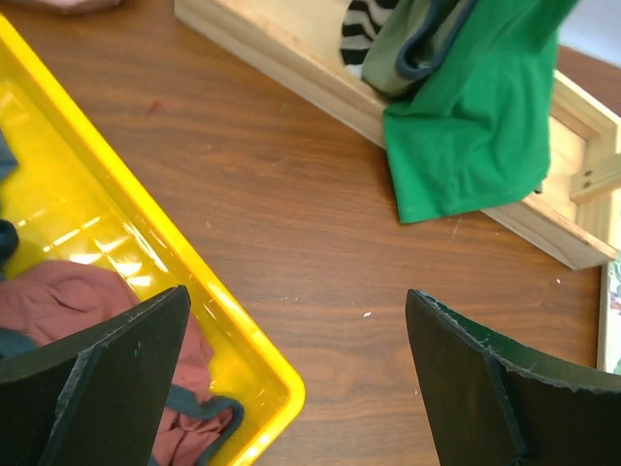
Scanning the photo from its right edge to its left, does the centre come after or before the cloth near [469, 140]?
After.
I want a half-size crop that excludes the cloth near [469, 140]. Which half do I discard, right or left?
Right.
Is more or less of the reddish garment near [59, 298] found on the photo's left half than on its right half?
More.
